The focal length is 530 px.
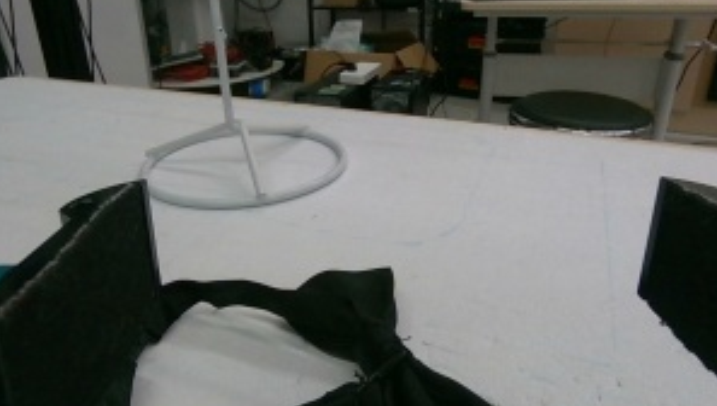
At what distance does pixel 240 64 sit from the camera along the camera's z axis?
3.10 m

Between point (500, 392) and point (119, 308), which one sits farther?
point (500, 392)

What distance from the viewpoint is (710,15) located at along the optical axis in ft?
4.38

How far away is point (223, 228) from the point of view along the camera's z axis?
0.921ft

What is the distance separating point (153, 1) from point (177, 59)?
0.34 meters

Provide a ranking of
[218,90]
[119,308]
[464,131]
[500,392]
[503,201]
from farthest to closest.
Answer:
1. [218,90]
2. [464,131]
3. [503,201]
4. [500,392]
5. [119,308]

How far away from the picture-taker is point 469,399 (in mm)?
161

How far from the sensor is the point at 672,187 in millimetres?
89

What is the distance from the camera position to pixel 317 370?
18.7cm

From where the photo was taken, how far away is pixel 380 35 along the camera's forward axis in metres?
2.90

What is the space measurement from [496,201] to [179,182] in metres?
0.20

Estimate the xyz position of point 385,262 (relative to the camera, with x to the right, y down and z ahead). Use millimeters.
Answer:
(12, 28, 249)

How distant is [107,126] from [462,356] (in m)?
0.38

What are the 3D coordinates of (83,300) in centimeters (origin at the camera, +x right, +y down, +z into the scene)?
(-3.7, 1.3, 6.9)

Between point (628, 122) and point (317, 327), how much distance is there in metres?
1.19

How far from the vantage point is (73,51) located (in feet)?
4.65

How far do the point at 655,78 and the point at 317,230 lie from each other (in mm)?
1853

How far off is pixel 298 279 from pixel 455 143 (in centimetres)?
20.2

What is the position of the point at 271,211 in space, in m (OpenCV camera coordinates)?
(-0.050, 0.005, 0.298)

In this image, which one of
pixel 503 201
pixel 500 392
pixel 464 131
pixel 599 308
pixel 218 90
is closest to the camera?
pixel 500 392

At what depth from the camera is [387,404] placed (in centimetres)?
15.4

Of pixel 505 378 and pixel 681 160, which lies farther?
pixel 681 160

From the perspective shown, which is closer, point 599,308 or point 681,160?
point 599,308
